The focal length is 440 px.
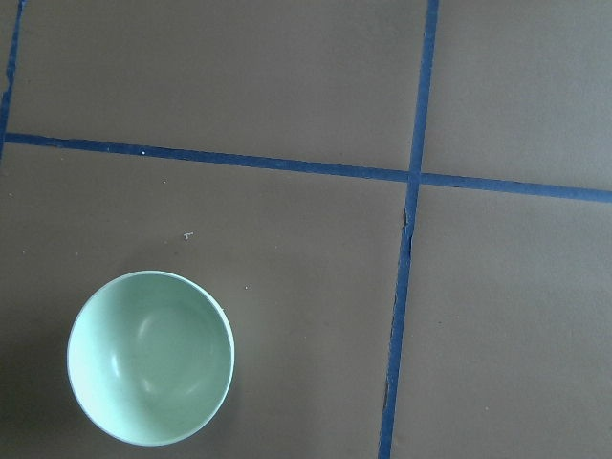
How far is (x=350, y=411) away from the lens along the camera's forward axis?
0.386 m

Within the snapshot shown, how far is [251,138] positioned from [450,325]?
24.4 centimetres

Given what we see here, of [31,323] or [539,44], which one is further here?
[31,323]

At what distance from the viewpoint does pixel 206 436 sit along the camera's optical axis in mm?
398

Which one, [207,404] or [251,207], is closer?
[207,404]

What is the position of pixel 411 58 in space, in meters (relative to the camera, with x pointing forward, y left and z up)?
(0.400, -0.094, 0.153)

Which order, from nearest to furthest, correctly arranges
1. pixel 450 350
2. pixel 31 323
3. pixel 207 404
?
pixel 207 404, pixel 450 350, pixel 31 323

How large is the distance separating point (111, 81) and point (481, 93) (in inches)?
13.57

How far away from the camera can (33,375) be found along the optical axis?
1.359 ft

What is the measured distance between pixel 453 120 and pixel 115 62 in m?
0.323

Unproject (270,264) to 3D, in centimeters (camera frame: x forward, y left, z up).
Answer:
(40.1, 3.4, -3.3)

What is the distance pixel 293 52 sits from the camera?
0.410 metres

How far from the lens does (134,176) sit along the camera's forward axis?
417mm

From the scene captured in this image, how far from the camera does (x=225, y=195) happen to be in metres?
0.408

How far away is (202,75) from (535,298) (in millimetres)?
361

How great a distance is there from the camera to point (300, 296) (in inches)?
15.59

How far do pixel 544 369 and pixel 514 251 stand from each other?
0.102m

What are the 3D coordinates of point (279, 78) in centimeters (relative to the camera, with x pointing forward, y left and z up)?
(40.9, 2.5, 13.8)

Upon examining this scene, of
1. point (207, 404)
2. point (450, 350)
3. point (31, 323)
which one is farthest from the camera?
point (31, 323)

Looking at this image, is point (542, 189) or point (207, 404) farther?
point (542, 189)

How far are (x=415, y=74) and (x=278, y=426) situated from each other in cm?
33.8

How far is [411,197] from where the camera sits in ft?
1.287

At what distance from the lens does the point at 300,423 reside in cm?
38.9
